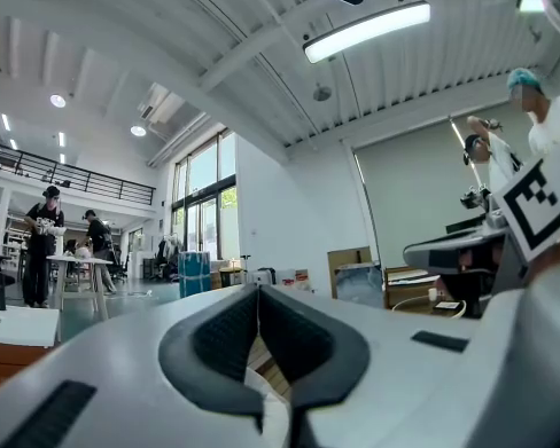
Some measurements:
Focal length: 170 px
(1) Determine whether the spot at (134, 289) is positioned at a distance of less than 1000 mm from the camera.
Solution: no
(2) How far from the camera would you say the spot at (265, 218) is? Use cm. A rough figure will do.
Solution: Estimated at 333 cm.
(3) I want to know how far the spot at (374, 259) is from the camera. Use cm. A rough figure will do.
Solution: About 237 cm.
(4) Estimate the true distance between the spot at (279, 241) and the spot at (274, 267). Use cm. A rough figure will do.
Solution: Around 49 cm, point to point.
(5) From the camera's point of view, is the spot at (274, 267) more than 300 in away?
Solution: no
